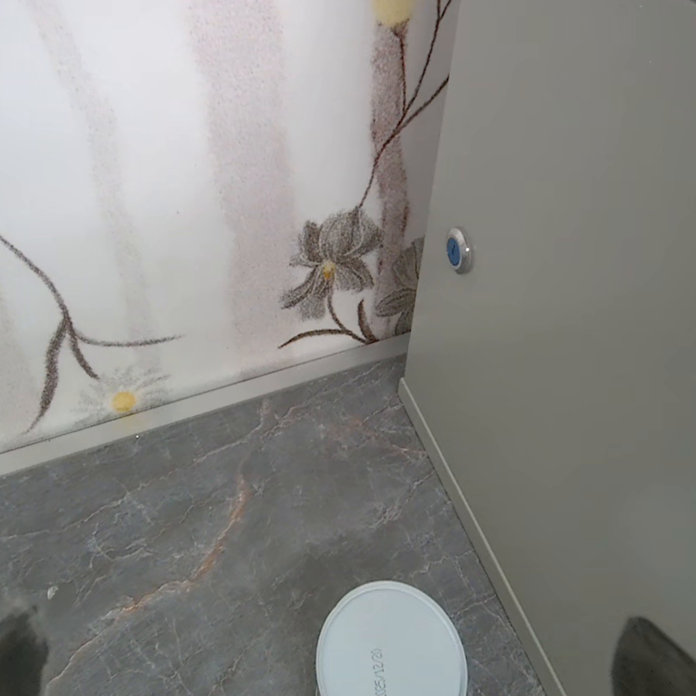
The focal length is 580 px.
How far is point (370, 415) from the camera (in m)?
0.469
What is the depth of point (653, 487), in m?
0.223
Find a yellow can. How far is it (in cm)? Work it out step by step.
Location: (388, 644)
Endpoints: (318, 686), (466, 686)
Apparent size = 466 - 318 = 148 px
Actual size ≈ 7.3 cm
Distance = focal length × actual size / apparent size = 580 × 7.3 / 148 = 28.6 cm
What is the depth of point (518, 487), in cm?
32.7
